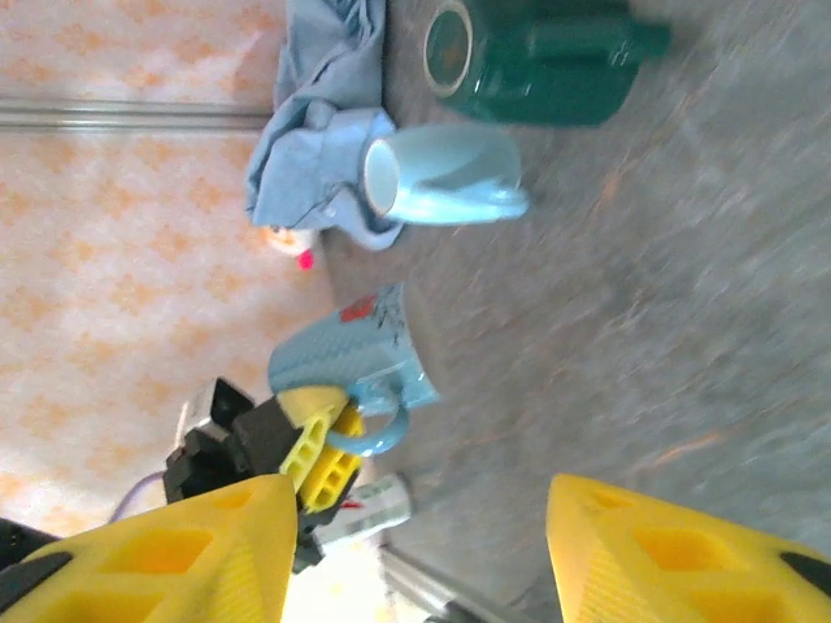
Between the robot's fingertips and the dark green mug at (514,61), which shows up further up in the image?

The dark green mug at (514,61).

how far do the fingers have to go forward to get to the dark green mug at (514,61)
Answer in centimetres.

22.5 cm.

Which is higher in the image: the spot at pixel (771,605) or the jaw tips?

The jaw tips.

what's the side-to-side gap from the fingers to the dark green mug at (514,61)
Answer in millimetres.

Right by 49 mm.

